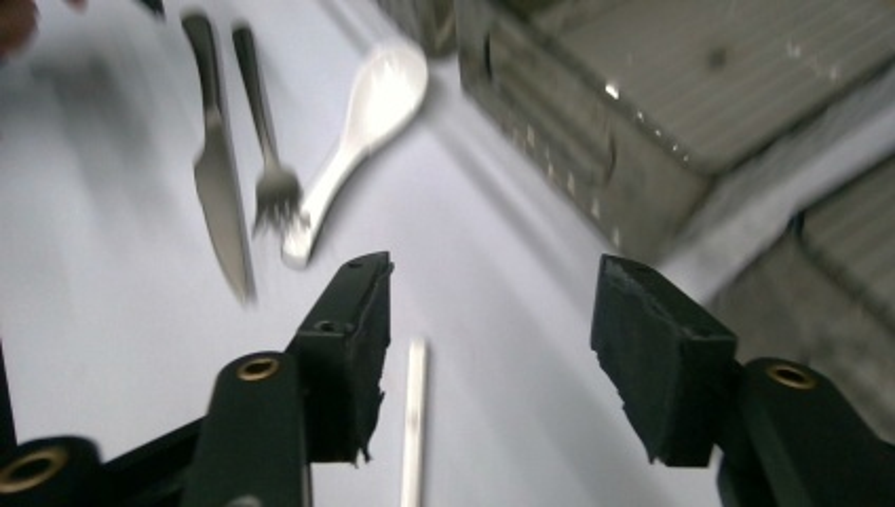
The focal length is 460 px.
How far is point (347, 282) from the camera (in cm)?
9.0
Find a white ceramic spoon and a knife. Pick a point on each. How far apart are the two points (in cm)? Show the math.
White ceramic spoon: pixel (393, 74), depth ≈ 25.8 cm
Knife: pixel (216, 167), depth ≈ 25.8 cm
Offset across the image ≈ 11.3 cm
Depth offset = 25.8 − 25.8 = 0.0 cm
Total distance = √(offset across the image² + depth offset²) = √(11.3² + 0.0²) = 11.3 cm
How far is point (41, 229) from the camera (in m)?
0.254
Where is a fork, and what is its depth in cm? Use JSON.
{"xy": [277, 189], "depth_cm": 24.7}
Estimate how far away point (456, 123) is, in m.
0.256
